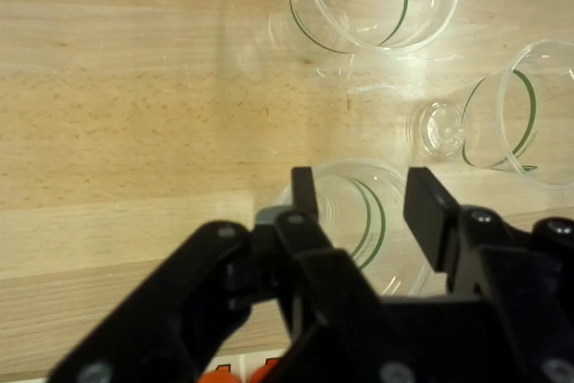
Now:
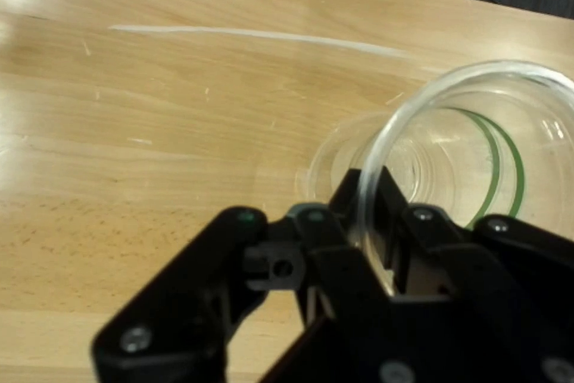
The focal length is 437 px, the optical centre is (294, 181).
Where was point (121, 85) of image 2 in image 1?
out of view
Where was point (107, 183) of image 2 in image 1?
[53, 48]
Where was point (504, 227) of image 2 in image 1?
on the gripper
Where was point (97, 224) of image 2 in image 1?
[50, 98]
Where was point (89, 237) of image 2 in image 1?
[44, 115]
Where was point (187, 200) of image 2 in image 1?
[153, 60]
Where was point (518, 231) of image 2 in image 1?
on the gripper
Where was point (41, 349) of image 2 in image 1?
[10, 257]
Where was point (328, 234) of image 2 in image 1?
on the gripper
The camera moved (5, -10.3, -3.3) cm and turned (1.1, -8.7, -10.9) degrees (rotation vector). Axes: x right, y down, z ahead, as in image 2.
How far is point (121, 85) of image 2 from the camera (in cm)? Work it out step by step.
Match in image 1: out of view, so can't triangulate
Depth by eye ~ 32.7 cm
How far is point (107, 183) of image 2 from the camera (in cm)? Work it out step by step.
Match in image 1: (53, 48)
Lens distortion: small
Without the rotation = (53, 48) rotated by (-1.1, 8.7, 10.9) degrees = (160, 31)
Shift in y = 31 - 183 = -152 px
Pixels from centre = 31 - 181 = -150 px
Depth = (focal length * move down - pixels from centre * move ahead) / shift = (437 * (-10.3) - (-150) * (-3.3)) / (-152) = (-4501.1 - 495) / (-152) = -4996.1 / (-152) = 32.9 cm
